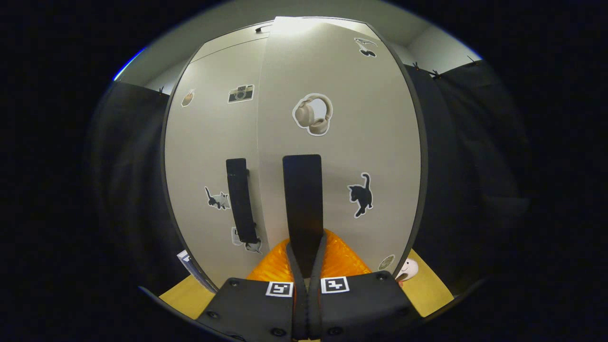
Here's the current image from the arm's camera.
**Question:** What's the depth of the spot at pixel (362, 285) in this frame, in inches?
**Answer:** It's 2.0 in away.

